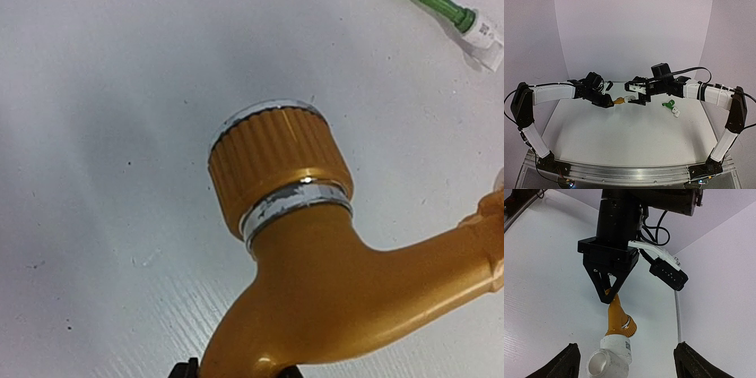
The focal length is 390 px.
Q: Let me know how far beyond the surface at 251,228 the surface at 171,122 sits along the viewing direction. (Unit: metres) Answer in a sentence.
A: Depth-wise, the surface at 171,122 exceeds the surface at 251,228 by 0.141 m.
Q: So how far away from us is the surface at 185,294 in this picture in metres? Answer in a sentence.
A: The range from the camera to the surface at 185,294 is 0.223 m.
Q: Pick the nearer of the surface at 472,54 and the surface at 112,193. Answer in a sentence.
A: Measured from the camera, the closer of the surface at 472,54 and the surface at 112,193 is the surface at 112,193.
